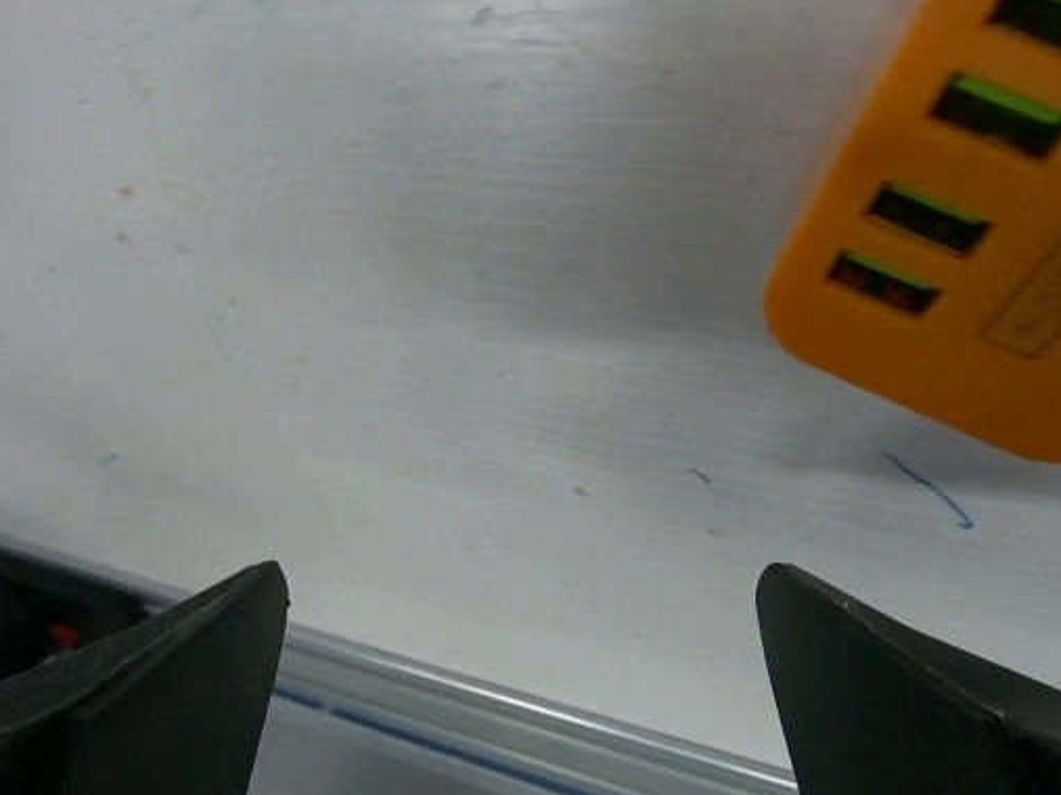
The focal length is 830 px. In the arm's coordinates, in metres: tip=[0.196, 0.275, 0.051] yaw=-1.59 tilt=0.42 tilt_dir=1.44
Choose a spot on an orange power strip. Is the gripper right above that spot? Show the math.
Orange power strip: pixel (980, 268)
Going straight down, the gripper lands at: (605, 425)
Gap right in the image ≈ 0.051 m
Gap up in the image ≈ 0.071 m
Image right, in the arm's axes = (cos(yaw), sin(yaw)) = (cos(-1.59), sin(-1.59)) = (-0.019, -1.000)
Image up, in the arm's axes = (-sin(yaw), cos(yaw)) = (1.000, -0.019)
Move = gap right · image right + gap up · image up = 0.051 · (-0.019, -1.000) + 0.071 · (1.000, -0.019) = (0.070, -0.052) m
New position = tip + move = (0.196, 0.275) + (0.070, -0.052) = (0.266, 0.223) m
Length of the move = √(0.070² + (-0.052)²) = 0.087 m
Lined up (within 0.02 m)? 0.087 ≥ 0.02, so no
